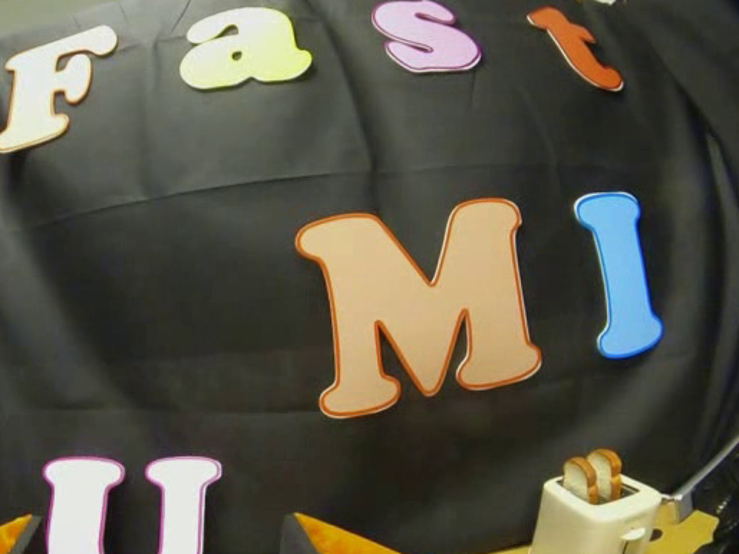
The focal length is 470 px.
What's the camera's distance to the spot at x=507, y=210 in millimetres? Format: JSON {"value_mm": 704}
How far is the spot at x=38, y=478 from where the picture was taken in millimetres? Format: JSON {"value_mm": 493}
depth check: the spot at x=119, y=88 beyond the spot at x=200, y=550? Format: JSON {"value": true}
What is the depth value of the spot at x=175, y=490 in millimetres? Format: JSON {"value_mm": 543}
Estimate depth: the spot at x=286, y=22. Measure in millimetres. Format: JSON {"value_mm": 766}
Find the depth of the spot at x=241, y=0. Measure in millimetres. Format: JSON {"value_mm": 796}
